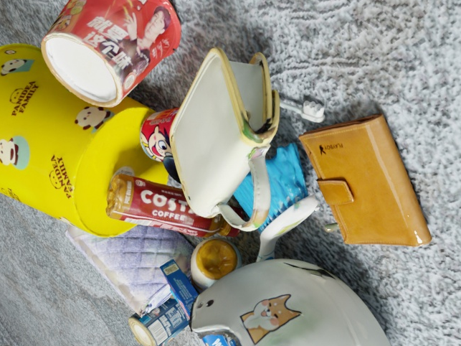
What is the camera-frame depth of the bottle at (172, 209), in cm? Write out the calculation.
Opposite edges: (106, 197), (239, 231)
True size across the line of sight ≈ 17.5 cm
Apparent size = √((239 - 106)² + (231 - 197)²) = 137 px
Focal length ≈ 660 px
Depth = focal length × true size / apparent size = 660 × 17.5 / 137 = 84.3 cm
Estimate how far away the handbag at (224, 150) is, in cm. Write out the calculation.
Opposite edges: (259, 53), (238, 229)
True size across the line of sight ≈ 18.1 cm
Apparent size = √((259 - 238)² + (229 - 53)²) = 177 px
Depth = focal length × true size / apparent size = 660 × 18.1 / 177 = 67.5 cm
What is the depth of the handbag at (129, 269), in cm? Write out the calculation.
Opposite edges: (76, 247), (192, 247)
True size across the line of sight ≈ 18.5 cm
Apparent size = 192 - 76 = 116 px
Depth = focal length × true size / apparent size = 660 × 18.5 / 116 = 105.3 cm
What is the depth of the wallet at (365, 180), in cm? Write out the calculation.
Opposite edges: (340, 123), (390, 245)
True size across the line of sight ≈ 13.0 cm
Apparent size = √((390 - 340)² + (245 - 123)²) = 132 px
Depth = focal length × true size / apparent size = 660 × 13.0 / 132 = 65.0 cm
